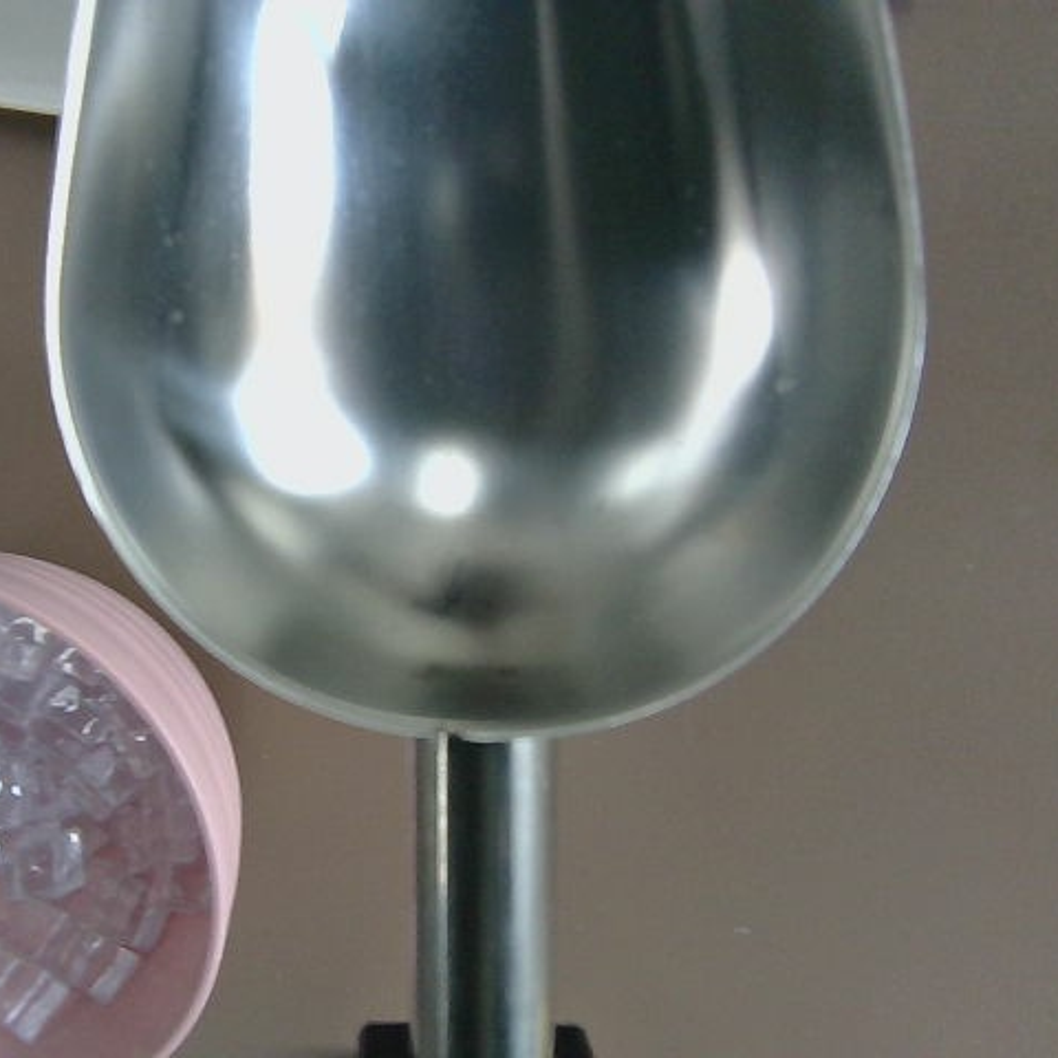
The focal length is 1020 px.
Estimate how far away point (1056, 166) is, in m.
0.292
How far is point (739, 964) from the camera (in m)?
0.387
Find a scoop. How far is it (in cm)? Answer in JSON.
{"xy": [479, 333], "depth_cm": 13.6}
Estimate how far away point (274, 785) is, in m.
0.402
